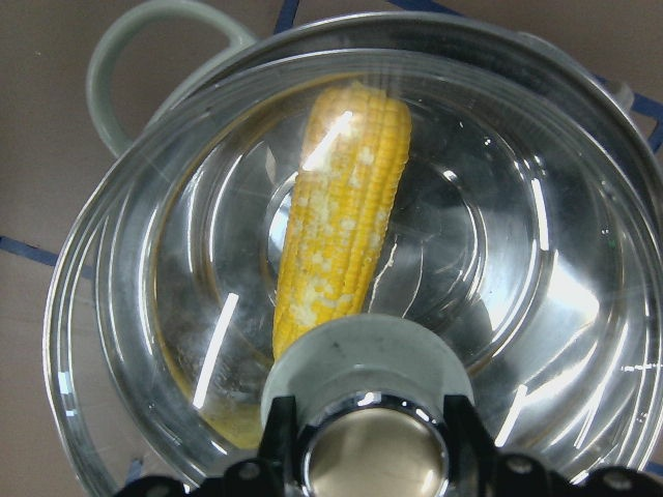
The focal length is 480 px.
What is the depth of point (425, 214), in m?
0.28
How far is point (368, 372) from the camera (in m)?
0.15
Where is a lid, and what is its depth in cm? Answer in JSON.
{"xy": [521, 254], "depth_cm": 27.3}
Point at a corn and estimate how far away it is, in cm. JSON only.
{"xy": [355, 147], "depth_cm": 21.8}
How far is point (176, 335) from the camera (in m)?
0.24
